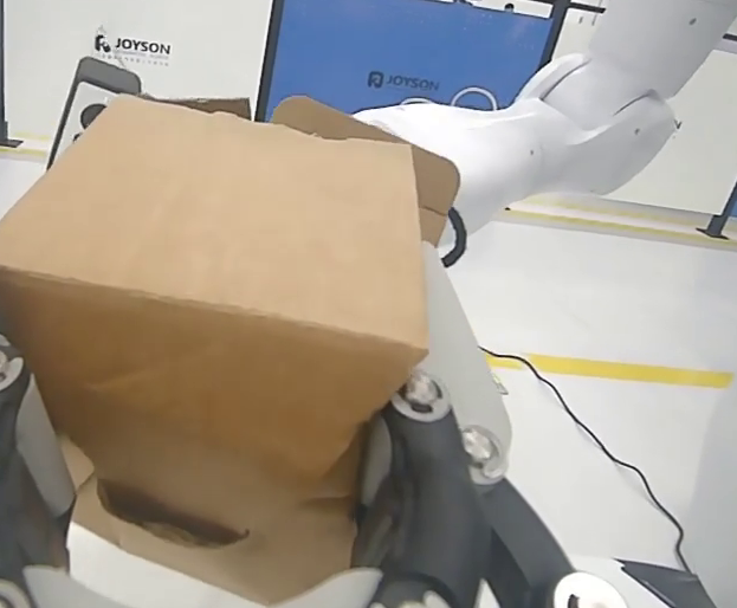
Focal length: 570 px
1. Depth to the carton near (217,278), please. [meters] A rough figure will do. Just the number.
0.1
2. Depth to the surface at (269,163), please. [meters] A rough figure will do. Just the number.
0.1
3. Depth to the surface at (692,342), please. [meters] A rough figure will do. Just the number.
2.5
